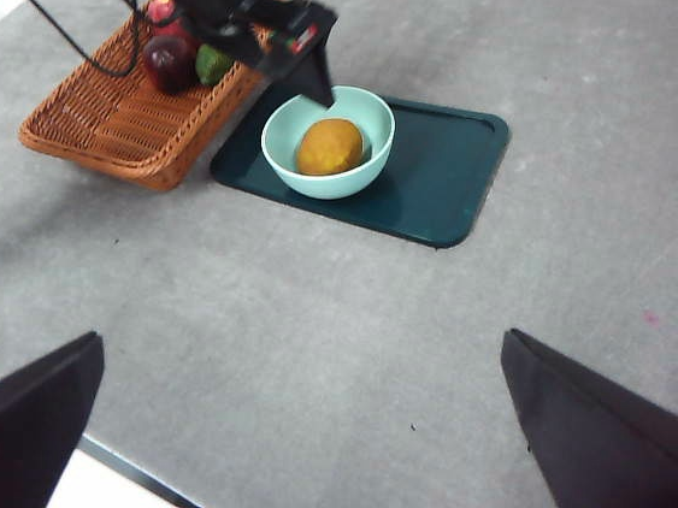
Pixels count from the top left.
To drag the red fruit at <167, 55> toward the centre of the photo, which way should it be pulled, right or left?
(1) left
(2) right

2

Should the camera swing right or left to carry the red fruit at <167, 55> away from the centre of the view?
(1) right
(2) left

1

